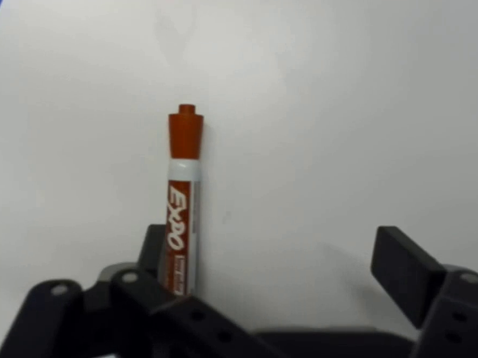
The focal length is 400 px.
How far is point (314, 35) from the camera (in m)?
0.21
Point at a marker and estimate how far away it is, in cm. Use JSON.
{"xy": [185, 122], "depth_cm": 20.6}
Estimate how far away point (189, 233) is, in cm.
21.2
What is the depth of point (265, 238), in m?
0.22
